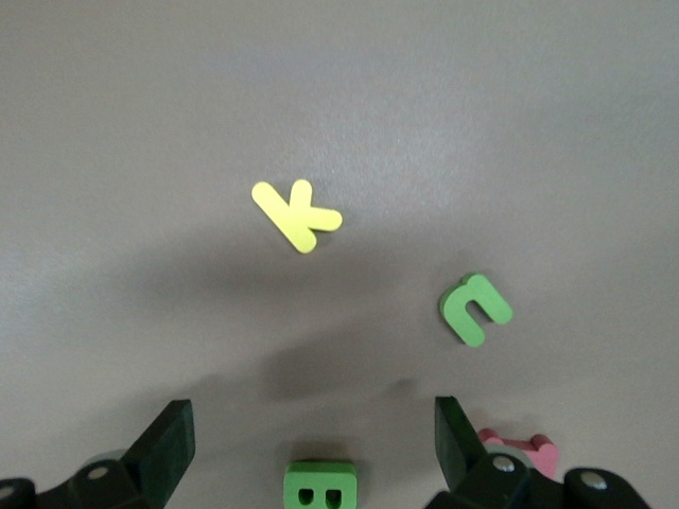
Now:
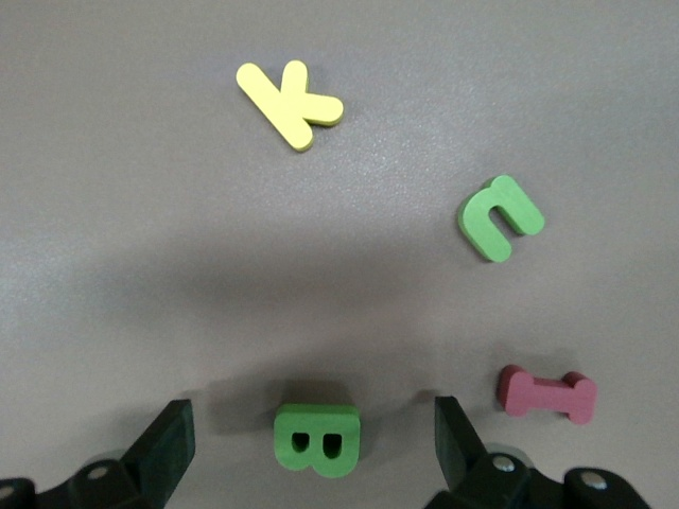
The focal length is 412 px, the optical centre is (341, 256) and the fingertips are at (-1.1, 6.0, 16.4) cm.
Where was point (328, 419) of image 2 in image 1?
[329, 477]
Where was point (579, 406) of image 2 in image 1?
[543, 466]
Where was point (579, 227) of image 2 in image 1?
[542, 318]
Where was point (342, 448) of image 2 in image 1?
[341, 501]
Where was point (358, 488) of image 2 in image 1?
out of view
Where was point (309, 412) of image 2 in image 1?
[314, 471]
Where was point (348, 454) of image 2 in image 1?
[347, 505]
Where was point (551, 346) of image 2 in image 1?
[520, 413]
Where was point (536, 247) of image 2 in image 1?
[505, 333]
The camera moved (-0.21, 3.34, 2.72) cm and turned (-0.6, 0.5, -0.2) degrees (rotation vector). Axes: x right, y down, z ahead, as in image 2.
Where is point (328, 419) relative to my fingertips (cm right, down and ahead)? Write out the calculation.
Match in image 1: (329, 477)
Lens distortion: small
Corrected for the turn = (329, 477) rotated by (0.6, -0.5, 0.2) degrees = (325, 471)
Shift in y = 471 - 419 = 52 px
Pixels from centre = 471 - 256 = 215 px
Depth = (focal length * move down - pixels from centre * move ahead) / shift = (412 * 3.34 - 215 * 2.72) / 52 = (1376.08 - 584.8) / 52 = 791.28 / 52 = 15.2 cm
Right of the camera = (x - centre x) * depth / focal length = (328 - 341) * 15.2 / 412 = -0.5 cm
Down from the camera = (y - centre y) * depth / focal length = (419 - 256) * 15.2 / 412 = 6.0 cm
From the fingertips = (right, down, depth) - fingertips = (-0.5, 6.0, 15.2) - (-1.1, 6.0, 16.4) = (0.6, 0.0, -1.2) cm
Between the fingers? yes
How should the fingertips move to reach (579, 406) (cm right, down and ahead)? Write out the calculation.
Match in image 1: (543, 466)
Lens distortion: small
Corrected for the turn = (543, 466) rotated by (0.6, -0.5, 0.2) degrees = (537, 460)
Shift in y = 460 - 406 = 54 px
Pixels from centre = 460 - 256 = 204 px
Depth = (focal length * move down - pixels from centre * move ahead) / shift = (412 * 3.34 - 204 * 2.72) / 54 = (1376.08 - 554.88) / 54 = 821.2 / 54 = 15.2 cm
Right of the camera ≈ 8.9 cm
Down from the camera ≈ 5.7 cm
From the fingertips = (right, down, depth) - fingertips = (8.9, 5.7, 15.2) - (-1.1, 6.0, 16.4) = (10.0, -0.3, -1.2) cm
Between the fingers? no
